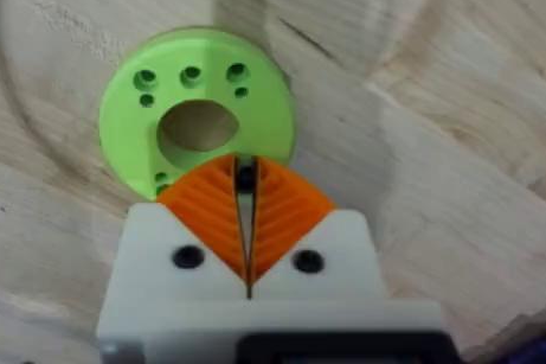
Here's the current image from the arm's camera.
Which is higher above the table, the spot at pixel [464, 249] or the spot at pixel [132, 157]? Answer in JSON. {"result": "spot at pixel [132, 157]"}
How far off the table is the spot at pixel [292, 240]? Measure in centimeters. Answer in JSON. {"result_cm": 10}
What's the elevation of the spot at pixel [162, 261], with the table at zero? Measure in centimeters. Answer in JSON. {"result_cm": 11}
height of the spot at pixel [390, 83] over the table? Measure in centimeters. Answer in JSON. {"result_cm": 0}
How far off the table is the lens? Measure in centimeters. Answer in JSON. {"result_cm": 19}
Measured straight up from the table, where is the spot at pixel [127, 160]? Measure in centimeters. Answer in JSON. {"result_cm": 2}
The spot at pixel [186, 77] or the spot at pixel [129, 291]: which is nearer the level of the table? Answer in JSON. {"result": "spot at pixel [186, 77]"}
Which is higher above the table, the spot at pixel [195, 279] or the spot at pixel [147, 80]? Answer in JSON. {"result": "spot at pixel [195, 279]"}
